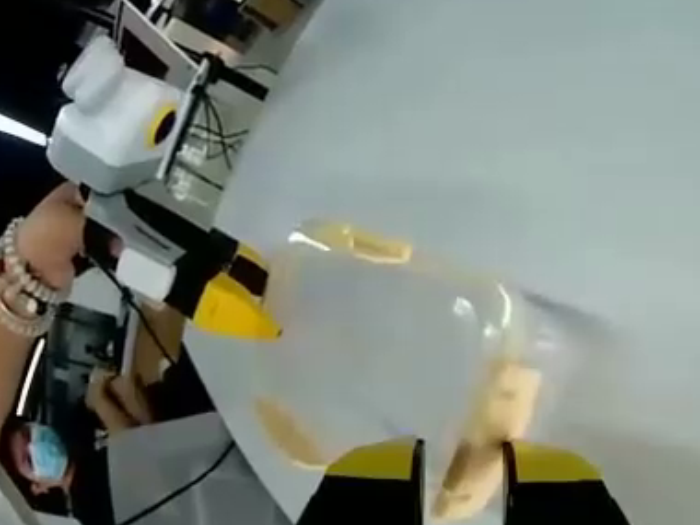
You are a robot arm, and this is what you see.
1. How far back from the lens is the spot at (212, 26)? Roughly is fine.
4214 millimeters
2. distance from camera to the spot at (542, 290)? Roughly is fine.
183 millimeters
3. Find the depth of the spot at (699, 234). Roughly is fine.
122 millimeters
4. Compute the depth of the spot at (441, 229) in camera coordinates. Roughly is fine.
252 millimeters
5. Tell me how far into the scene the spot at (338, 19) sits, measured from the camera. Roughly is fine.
602 millimeters
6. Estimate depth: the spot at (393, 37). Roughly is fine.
405 millimeters
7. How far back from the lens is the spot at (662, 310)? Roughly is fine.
130 millimeters
